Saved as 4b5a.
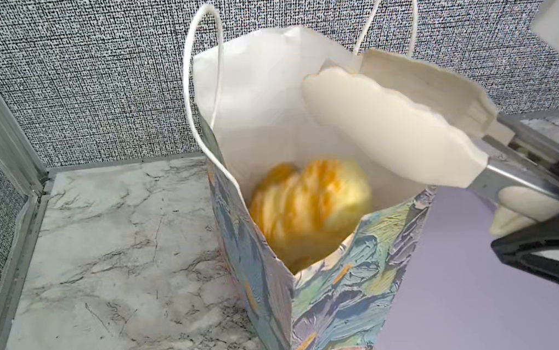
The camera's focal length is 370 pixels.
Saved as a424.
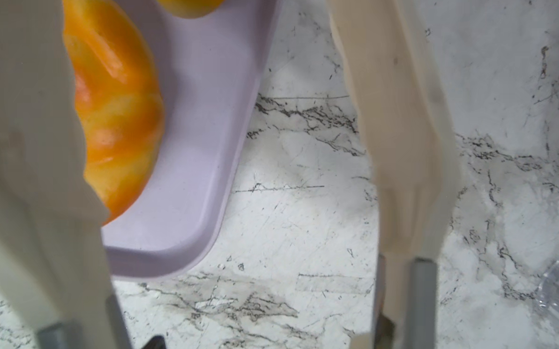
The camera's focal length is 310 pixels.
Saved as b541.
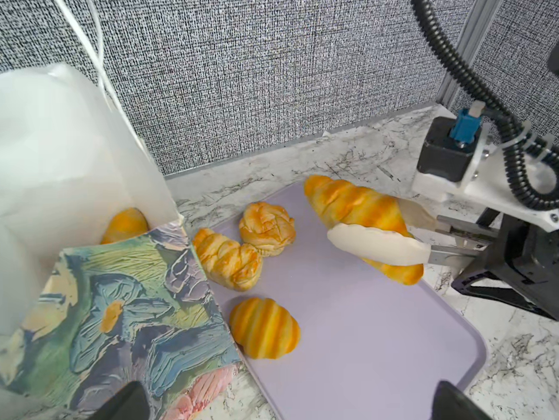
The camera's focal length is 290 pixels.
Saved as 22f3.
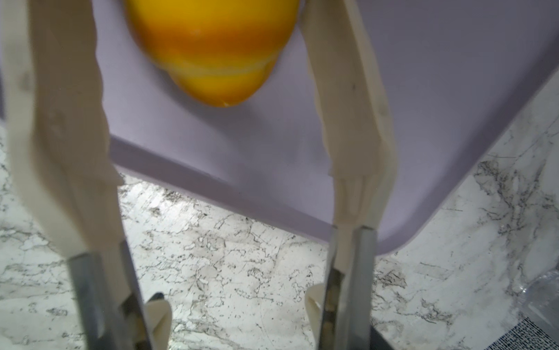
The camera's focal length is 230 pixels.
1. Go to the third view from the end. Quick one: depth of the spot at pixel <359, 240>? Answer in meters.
0.203
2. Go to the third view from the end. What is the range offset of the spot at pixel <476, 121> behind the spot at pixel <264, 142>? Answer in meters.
0.032
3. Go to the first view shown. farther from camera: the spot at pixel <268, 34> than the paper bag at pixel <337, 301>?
yes
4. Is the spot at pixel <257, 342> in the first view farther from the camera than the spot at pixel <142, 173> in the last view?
yes
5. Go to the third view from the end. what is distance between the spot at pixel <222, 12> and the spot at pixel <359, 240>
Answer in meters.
0.147
